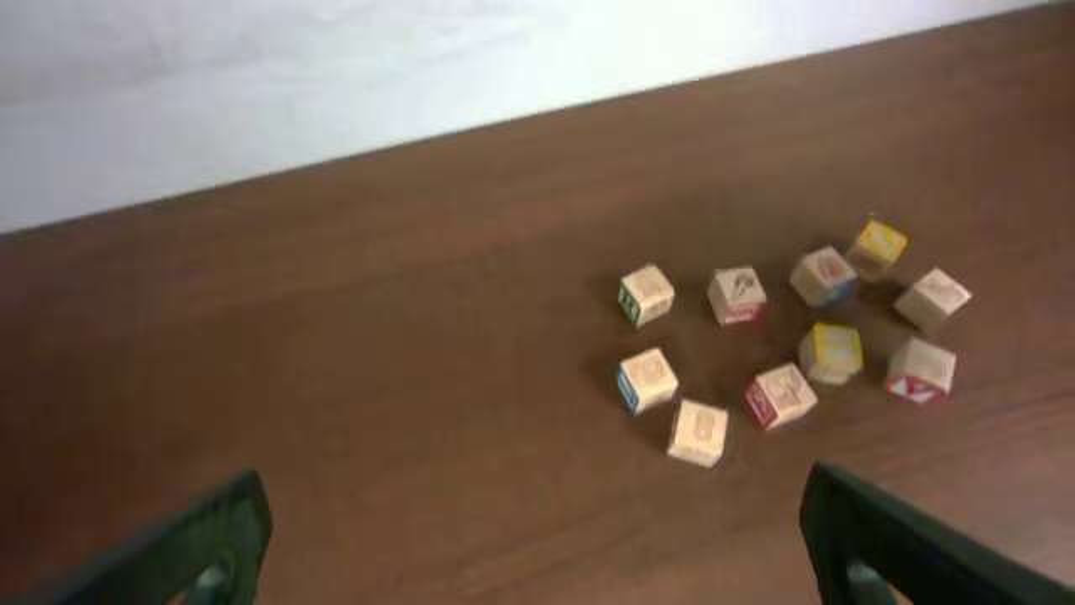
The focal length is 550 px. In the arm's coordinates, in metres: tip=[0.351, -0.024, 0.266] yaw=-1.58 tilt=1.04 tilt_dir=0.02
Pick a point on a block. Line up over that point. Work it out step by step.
Block: pixel (699, 427)
Going straight down, the gripper lands: below the picture
Error right in the picture ≈ 0.095 m
Error up in the picture ≈ 0.105 m
Picture right, in the arm's axes = (cos(yaw), sin(yaw)) = (cos(-1.58), sin(-1.58)) = (-0.009, -1.000)
Picture up, in the arm's axes = (-sin(yaw), cos(yaw)) = (1.000, -0.009)
Move = error right × picture right + error up × picture up = 0.095 × (-0.009, -1.000) + 0.105 × (1.000, -0.009) = (0.104, -0.096) m
Goal = tip + move = (0.351, -0.024) + (0.104, -0.096) = (0.455, -0.120) m
Length of the move = √(0.104² + (-0.096)²) = 0.142 m
Lined up before the move (within 0.02 m)? 0.142 ≥ 0.02, so no
